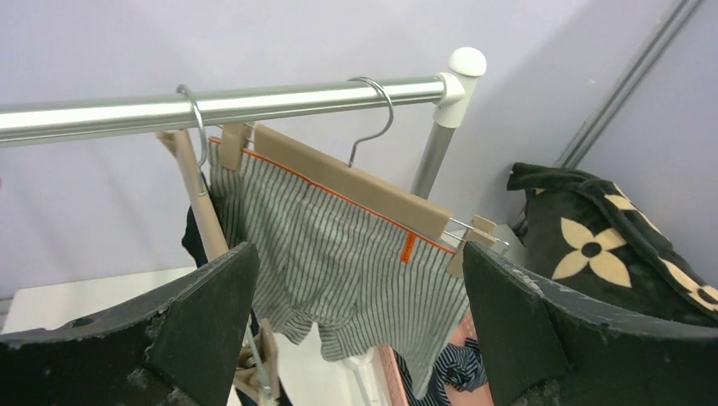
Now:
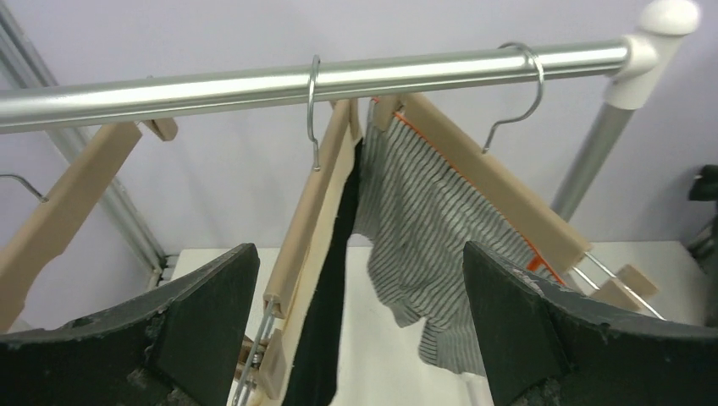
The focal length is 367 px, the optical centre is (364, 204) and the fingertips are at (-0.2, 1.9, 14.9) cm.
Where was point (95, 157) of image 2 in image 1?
out of view
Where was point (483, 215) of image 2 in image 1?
[350, 215]
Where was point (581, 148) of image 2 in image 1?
[422, 157]
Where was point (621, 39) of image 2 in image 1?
[438, 76]
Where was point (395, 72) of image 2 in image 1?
[270, 100]
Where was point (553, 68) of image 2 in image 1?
[393, 97]
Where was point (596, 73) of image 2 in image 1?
[425, 101]
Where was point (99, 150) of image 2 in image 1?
out of view
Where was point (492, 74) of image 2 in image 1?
[347, 102]
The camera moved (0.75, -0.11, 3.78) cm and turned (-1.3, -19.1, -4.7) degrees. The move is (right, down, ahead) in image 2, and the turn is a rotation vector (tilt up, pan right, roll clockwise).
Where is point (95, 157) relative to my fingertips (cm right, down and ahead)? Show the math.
Match in image 1: out of view, so can't triangulate
Depth by eye ~ 24.9 cm
Right of the camera ~ -18.5 cm
Down from the camera ~ -3.2 cm
Offset = (right, down, depth) - fingertips = (-18.5, -3.2, 24.9) - (-0.2, 1.9, 14.9) = (-18.3, -5.1, 10.0) cm
Is that point where the fingertips would close? no
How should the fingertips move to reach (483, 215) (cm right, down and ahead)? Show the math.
Match in image 1: (350, 215)
Lens distortion: small
With the camera's turn undone = (350, 215) rotated by (1.3, 19.1, 4.7) degrees = (475, 211)
Shift in x = 475 - 483 = -8 px, too small to triangulate
Depth by eye ~ 27.3 cm
Right of the camera = (x - centre x) * depth / focal length = (483 - 364) * 27.3 / 367 = 8.9 cm
Down from the camera = (y - centre y) * depth / focal length = (215 - 204) * 27.3 / 367 = 0.8 cm
Offset = (right, down, depth) - fingertips = (8.9, 0.8, 27.3) - (-0.2, 1.9, 14.9) = (9.1, -1.1, 12.4) cm
Is that point where the fingertips would close? no
